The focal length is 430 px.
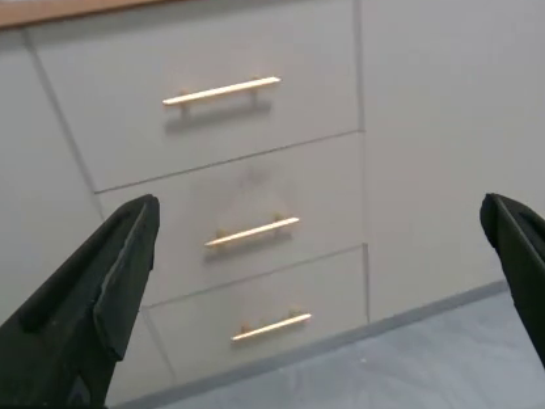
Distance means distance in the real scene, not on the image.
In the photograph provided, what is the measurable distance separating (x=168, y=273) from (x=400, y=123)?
1.507 ft

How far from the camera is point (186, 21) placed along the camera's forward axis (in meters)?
0.537

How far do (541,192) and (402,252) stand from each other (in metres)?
0.333

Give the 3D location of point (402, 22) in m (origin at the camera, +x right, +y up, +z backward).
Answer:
(0.190, 0.264, -0.616)

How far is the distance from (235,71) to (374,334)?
0.668 meters

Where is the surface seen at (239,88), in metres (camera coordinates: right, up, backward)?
(-0.044, 0.156, -0.581)

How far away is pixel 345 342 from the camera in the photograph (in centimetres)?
94.6

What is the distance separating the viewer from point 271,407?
2.771 feet

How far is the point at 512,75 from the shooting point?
0.710 meters

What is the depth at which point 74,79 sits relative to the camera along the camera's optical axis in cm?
53.6

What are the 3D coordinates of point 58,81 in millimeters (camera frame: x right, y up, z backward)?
(-260, 149, -533)

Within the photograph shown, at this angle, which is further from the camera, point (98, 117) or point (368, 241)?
point (368, 241)

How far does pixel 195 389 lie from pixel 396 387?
42.0 cm

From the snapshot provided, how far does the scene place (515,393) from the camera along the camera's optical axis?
0.815 metres

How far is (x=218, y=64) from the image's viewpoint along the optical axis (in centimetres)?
57.4

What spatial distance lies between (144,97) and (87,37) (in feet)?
0.309

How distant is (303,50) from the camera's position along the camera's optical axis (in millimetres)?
596

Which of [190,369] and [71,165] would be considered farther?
[190,369]

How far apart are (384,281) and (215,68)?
556 mm

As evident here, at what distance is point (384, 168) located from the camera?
2.419ft

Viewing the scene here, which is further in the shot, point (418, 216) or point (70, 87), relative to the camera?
point (418, 216)
